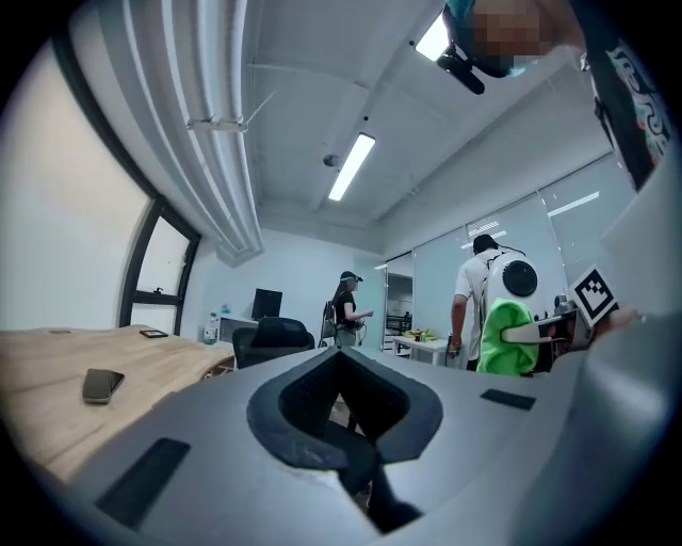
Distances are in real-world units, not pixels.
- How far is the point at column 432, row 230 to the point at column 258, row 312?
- 320 centimeters
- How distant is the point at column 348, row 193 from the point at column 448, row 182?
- 186 centimeters
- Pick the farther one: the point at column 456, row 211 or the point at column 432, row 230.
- The point at column 432, row 230
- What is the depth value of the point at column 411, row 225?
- 303 centimeters
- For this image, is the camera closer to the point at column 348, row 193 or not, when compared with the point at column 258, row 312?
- No
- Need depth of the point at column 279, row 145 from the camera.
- 204 centimeters
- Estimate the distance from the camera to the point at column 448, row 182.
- 224 centimeters
